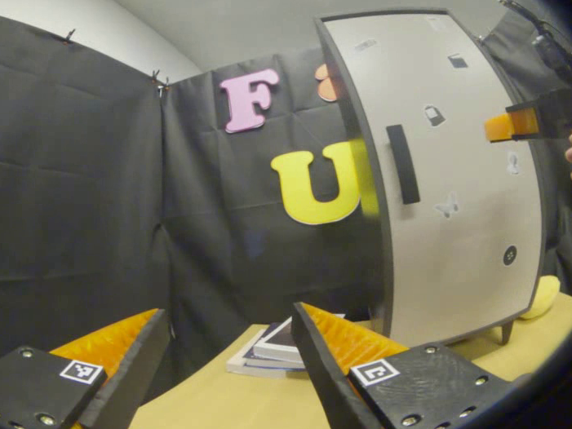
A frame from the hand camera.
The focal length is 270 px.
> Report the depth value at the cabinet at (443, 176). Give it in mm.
It's about 416 mm away.
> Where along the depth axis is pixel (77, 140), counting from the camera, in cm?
Approximately 70.8 cm.
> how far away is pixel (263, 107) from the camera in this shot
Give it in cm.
112.9 cm from the camera.
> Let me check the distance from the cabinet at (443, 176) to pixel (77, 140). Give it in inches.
roughly 44.6 in
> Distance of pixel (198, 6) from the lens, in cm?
Its depth is about 158.1 cm.
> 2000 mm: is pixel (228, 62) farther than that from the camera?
Yes
